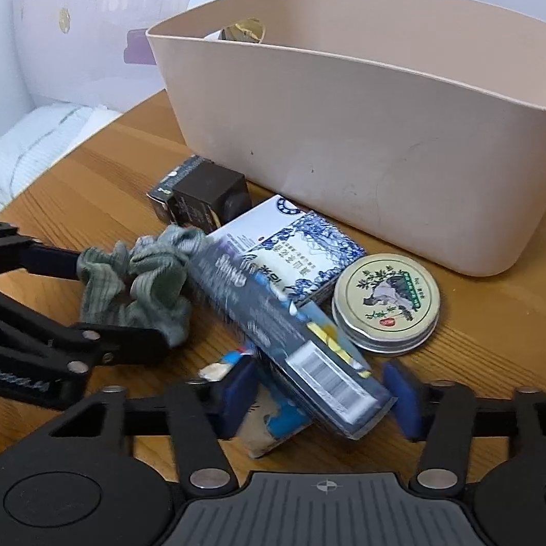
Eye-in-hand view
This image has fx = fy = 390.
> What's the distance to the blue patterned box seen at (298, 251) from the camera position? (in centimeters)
20.7cm
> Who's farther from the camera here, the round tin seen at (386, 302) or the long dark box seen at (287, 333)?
The round tin
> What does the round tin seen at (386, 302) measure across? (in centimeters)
5.3cm
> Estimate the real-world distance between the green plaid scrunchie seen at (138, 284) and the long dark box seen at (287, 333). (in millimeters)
87mm
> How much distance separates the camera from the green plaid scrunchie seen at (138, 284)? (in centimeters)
17.7cm
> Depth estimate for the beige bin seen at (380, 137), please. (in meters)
0.164m
